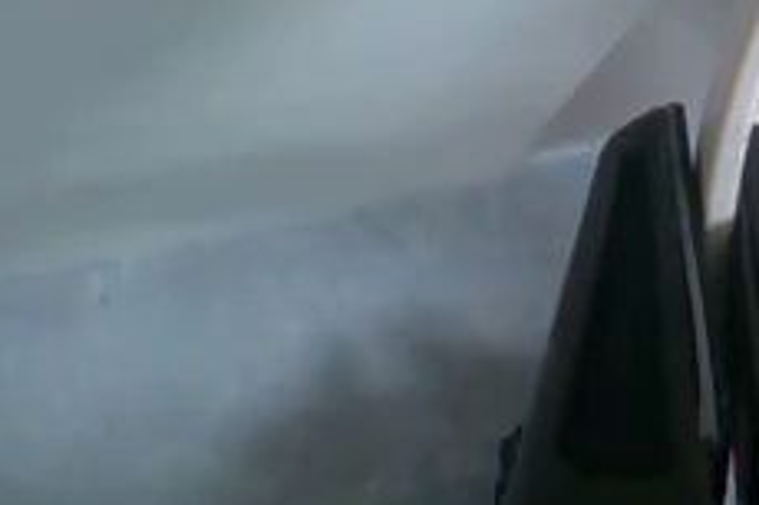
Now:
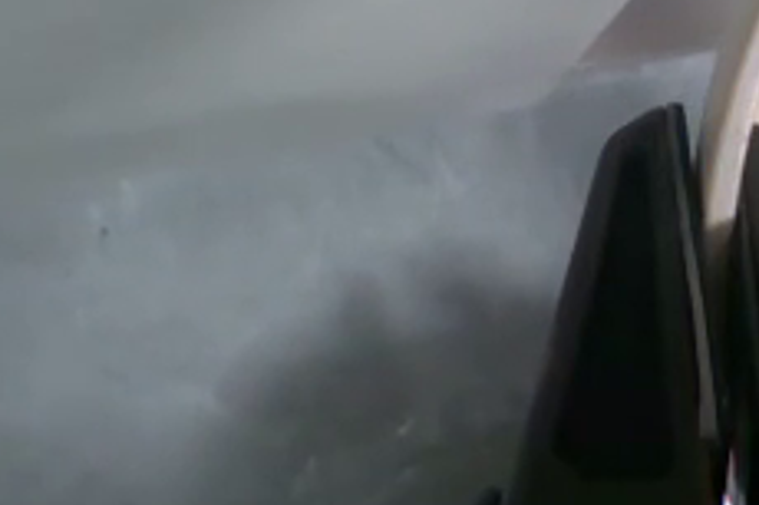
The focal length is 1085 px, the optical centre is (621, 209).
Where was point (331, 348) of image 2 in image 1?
[312, 404]
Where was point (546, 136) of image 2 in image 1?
[511, 208]
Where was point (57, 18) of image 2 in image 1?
[82, 128]
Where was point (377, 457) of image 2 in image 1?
out of view
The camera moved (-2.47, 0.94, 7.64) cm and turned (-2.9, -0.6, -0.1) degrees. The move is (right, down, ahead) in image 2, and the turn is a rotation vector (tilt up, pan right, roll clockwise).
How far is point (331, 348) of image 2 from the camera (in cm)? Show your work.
Match in image 1: (312, 404)
Lens distortion: small
Corrected for the turn = (312, 404) rotated by (2.9, 0.6, 0.1) degrees = (326, 347)
Shift in x = 326 − 331 = -5 px, too small to triangulate
Depth ≈ 78.1 cm
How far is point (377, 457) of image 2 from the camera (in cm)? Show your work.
Match in image 1: out of view, so can't triangulate
Depth ≈ 78.3 cm
